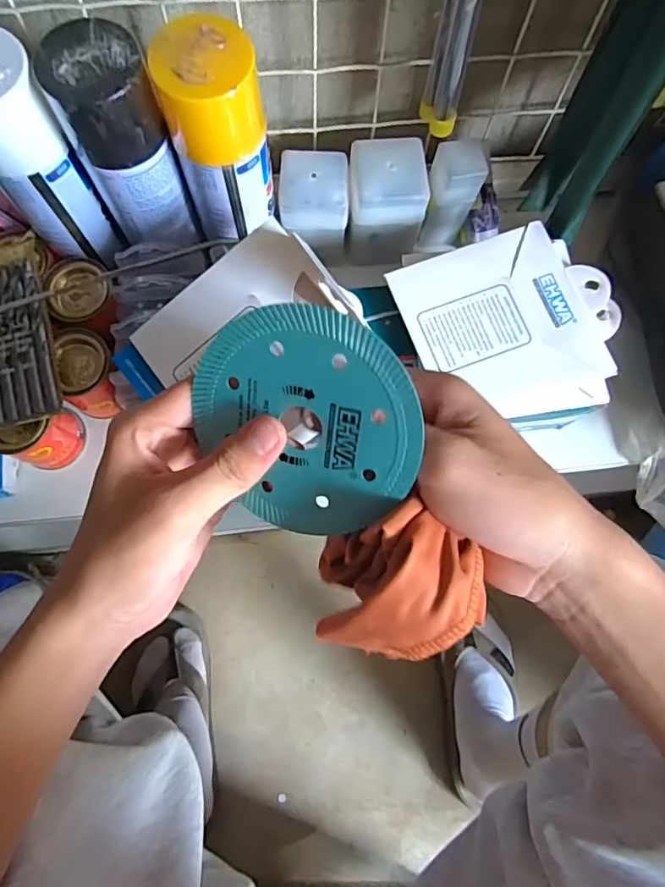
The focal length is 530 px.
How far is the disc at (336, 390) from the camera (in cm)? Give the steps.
Edges: (308, 303), (308, 535)
Real span: about 9.8 cm
Apparent span = 535 - 303 = 232 px
Depth = focal length * real span / apparent span = 530 * 9.8 / 232 = 22.4 cm
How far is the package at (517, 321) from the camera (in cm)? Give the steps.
Edges: (418, 359), (611, 290)
Real span: about 15.4 cm
Apparent span = sqrt((611 - 418)^2 + (359 - 290)^2) = 205 px
Depth = focal length * real span / apparent span = 530 * 15.4 / 205 = 39.8 cm
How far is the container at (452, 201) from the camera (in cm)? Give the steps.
Edges: (467, 139), (440, 248)
Real span: about 9.9 cm
Apparent span = sqrt((467 - 440)^2 + (248 - 139)^2) = 112 px
Depth = focal length * real span / apparent span = 530 * 9.9 / 112 = 46.8 cm
